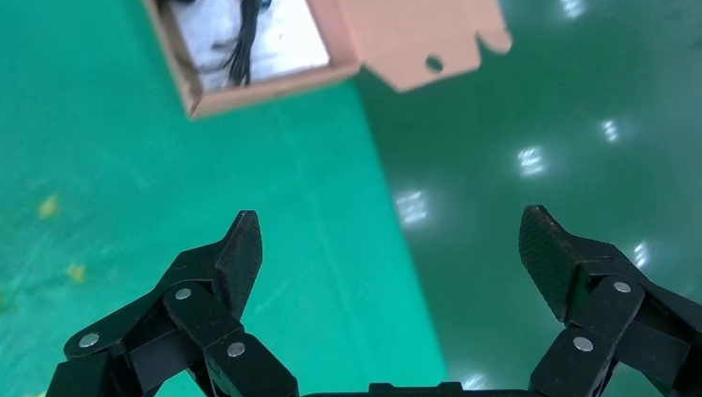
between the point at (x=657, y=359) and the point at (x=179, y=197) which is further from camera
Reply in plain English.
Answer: The point at (x=179, y=197) is farther.
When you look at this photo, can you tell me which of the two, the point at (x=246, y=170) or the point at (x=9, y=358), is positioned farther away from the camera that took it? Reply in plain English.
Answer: The point at (x=246, y=170), I'd say.
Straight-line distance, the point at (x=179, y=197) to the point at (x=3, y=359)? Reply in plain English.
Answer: Around 6.9 inches, point to point.
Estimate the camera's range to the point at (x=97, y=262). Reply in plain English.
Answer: Roughly 13.8 inches.
